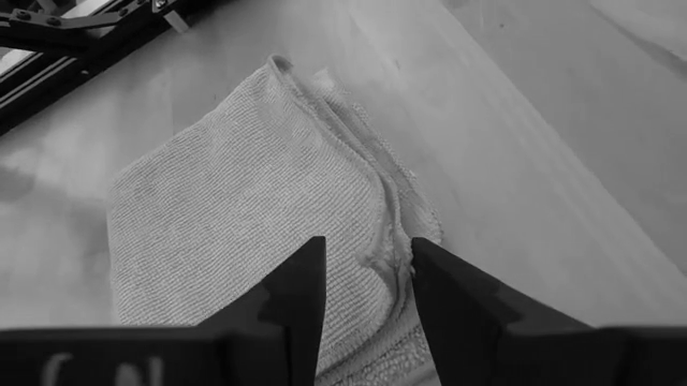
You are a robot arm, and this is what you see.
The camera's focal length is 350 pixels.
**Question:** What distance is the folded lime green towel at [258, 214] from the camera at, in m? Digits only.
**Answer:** 0.170

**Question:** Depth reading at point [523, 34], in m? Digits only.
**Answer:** 0.163

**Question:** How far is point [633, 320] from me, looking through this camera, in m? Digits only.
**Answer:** 0.103

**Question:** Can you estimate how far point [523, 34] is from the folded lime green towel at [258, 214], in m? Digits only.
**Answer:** 0.152

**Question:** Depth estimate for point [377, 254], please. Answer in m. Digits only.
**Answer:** 0.132

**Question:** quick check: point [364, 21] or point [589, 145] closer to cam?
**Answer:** point [589, 145]

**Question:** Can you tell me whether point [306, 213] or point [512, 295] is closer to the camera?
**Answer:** point [512, 295]

